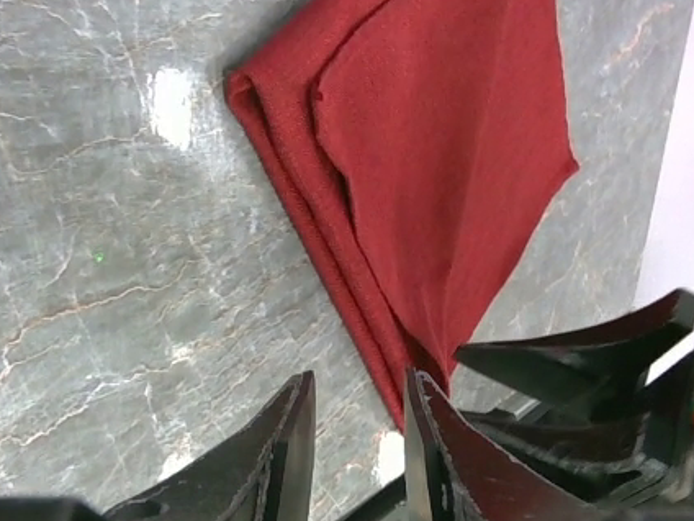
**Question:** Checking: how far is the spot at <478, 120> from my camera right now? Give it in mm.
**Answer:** ~362 millimeters

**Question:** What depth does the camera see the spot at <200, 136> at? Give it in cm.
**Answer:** ~23.2 centimeters

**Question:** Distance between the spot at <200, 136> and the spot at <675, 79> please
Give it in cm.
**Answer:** ~65.1 centimeters

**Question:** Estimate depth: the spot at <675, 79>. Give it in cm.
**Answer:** ~70.9 centimeters

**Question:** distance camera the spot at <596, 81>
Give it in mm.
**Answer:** ~522 millimeters

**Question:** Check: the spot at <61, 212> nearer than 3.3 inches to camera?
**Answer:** no

